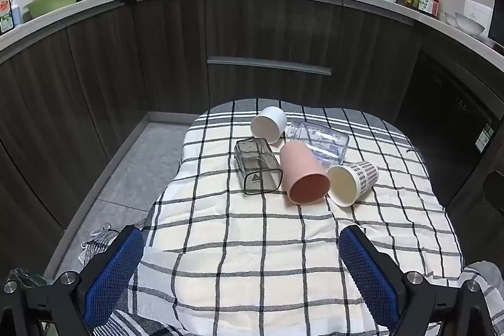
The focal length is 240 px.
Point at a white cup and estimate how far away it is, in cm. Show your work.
Pixel: (270, 125)
Endpoints: (258, 113), (281, 136)
Size in the image = sqrt((281 - 258)**2 + (136 - 113)**2) = 33 px
True size ~ 6.7 cm
Depth = focal length * true size / size in the image = 240 * 6.7 / 33 = 48.7 cm
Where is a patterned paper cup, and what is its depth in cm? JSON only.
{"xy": [354, 182], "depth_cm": 35.8}
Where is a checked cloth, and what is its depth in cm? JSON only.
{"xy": [264, 246], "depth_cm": 34.3}
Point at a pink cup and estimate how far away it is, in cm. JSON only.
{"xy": [303, 174], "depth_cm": 36.4}
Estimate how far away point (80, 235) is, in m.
0.826
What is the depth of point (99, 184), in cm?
96.8
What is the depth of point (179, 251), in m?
0.330
